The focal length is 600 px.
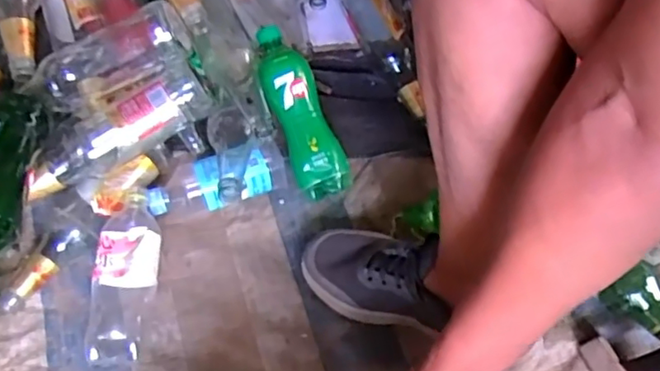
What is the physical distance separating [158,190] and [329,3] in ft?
1.203

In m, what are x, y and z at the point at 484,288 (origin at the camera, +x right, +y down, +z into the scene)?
(0.112, 0.075, 0.432)

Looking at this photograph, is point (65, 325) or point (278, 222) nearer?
point (65, 325)

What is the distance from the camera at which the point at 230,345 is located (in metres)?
0.673

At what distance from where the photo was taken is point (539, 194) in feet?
1.232

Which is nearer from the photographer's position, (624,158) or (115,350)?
(624,158)

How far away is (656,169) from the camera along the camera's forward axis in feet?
1.054

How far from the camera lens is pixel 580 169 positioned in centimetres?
34.8

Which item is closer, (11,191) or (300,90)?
(11,191)

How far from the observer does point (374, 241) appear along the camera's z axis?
0.690m

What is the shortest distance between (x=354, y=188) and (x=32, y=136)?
379 millimetres

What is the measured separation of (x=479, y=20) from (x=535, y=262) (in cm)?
16.2

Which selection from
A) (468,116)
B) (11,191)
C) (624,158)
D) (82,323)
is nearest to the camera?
(624,158)

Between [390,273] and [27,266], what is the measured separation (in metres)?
0.403

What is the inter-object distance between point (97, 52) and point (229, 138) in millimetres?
181

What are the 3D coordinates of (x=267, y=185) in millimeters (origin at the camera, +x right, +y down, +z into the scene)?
(-78, -1, 745)

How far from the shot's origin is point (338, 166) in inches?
28.92

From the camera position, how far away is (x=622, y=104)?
32.2cm

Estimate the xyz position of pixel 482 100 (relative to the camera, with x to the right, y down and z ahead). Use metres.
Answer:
(0.108, -0.061, 0.423)

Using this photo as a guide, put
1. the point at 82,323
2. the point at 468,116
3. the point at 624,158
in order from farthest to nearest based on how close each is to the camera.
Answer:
1. the point at 82,323
2. the point at 468,116
3. the point at 624,158

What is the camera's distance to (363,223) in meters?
0.744

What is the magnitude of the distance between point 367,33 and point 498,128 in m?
0.460

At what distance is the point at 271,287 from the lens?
70.9 cm
